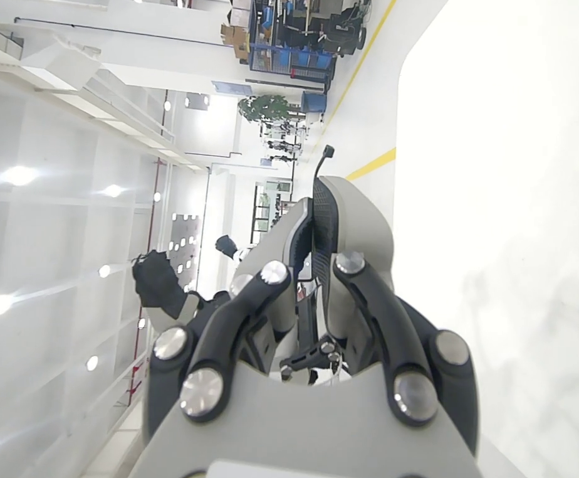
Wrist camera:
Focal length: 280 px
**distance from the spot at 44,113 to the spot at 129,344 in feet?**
16.3 ft

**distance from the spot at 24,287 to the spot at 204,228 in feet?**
11.2 ft

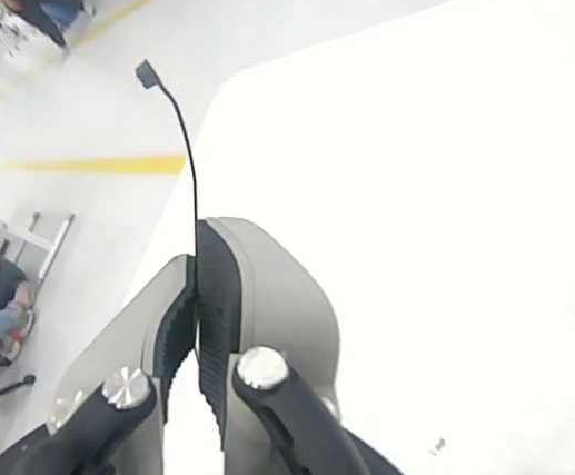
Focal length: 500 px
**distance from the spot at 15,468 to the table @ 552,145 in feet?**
1.3 ft

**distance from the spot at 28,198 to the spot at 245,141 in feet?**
11.7 ft

